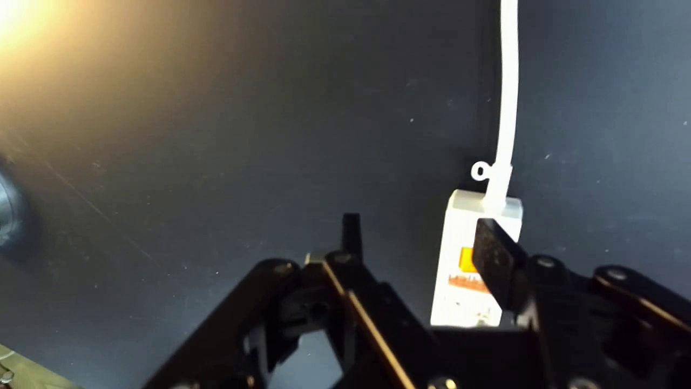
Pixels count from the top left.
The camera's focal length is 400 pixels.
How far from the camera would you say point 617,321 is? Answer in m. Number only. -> 0.115
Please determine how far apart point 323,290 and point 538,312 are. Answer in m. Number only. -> 0.057
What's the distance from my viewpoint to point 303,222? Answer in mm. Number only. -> 381
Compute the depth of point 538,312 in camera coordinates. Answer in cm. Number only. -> 9.3
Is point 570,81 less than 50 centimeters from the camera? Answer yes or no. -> Yes
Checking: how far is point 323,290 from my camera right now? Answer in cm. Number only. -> 11.7
